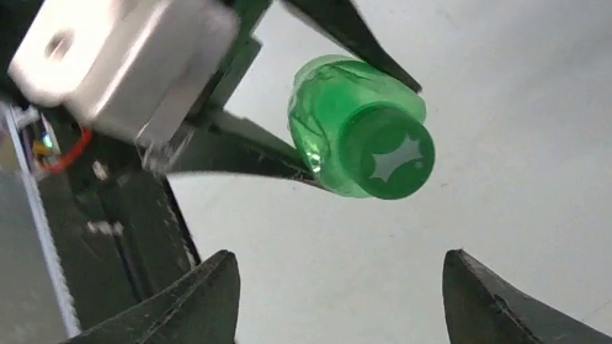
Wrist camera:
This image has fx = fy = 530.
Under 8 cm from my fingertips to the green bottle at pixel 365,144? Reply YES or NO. YES.
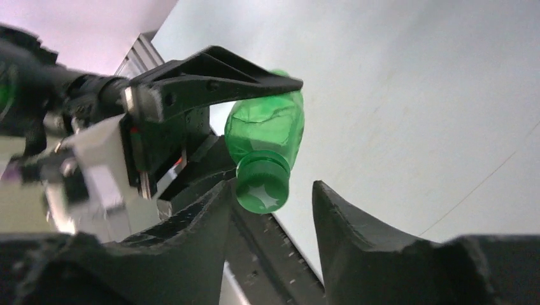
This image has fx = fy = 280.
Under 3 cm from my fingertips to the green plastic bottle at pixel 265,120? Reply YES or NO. NO.
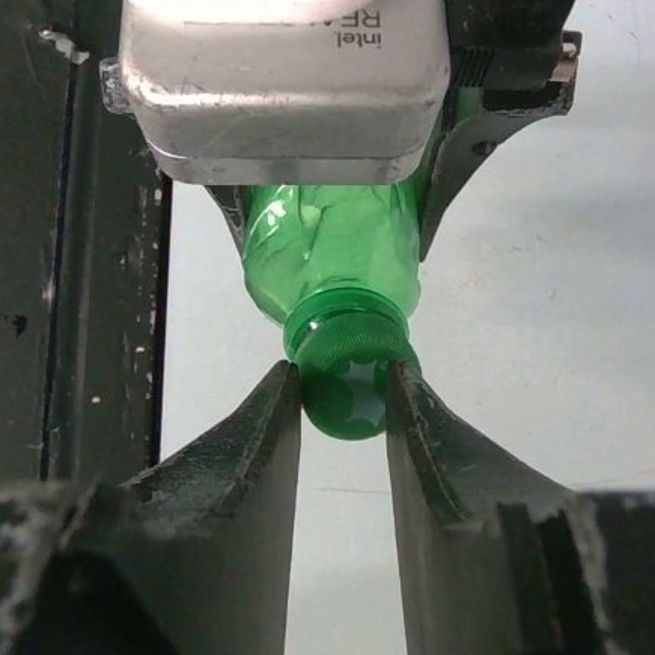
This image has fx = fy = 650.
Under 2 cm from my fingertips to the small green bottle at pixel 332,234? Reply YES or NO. NO.
